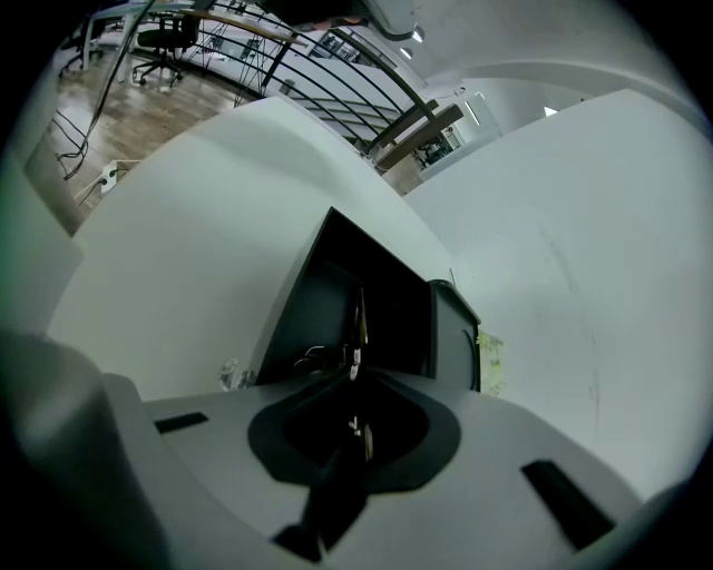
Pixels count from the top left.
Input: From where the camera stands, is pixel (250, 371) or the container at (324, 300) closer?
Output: Pixel (250, 371)
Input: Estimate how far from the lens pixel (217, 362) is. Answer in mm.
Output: 88 mm
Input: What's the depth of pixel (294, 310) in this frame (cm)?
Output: 13.6 cm
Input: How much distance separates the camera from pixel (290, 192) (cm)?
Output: 16.8 cm
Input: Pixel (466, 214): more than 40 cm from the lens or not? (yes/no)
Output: Yes
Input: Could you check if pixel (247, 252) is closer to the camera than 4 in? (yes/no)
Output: No
